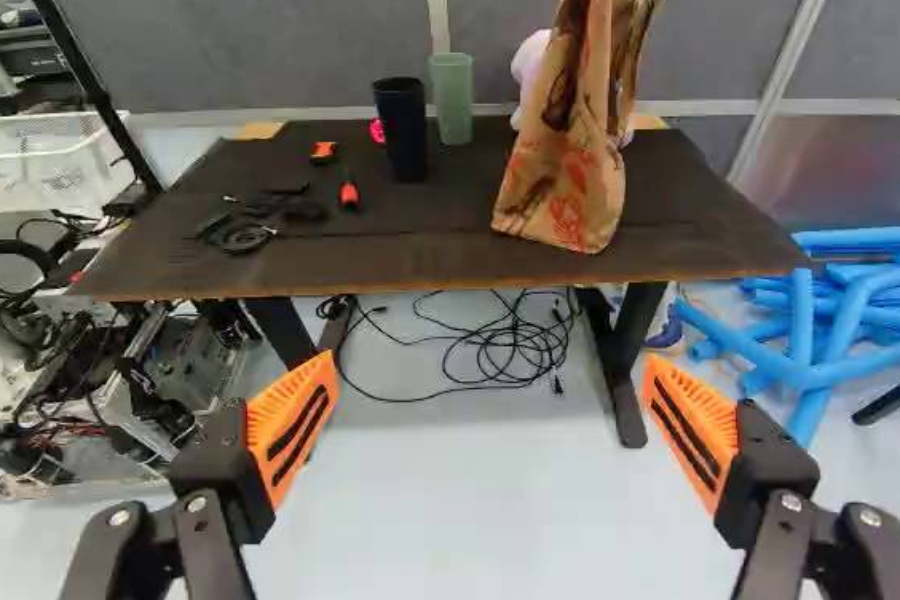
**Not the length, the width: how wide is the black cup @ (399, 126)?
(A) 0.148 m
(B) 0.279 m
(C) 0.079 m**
(C)

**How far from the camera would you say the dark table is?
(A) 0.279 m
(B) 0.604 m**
(B)

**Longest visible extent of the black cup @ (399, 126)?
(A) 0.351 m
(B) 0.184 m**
(B)

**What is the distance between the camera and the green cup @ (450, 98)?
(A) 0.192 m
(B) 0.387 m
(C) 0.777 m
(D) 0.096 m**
(C)

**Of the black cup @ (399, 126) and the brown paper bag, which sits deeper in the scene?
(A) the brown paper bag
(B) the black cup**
(B)

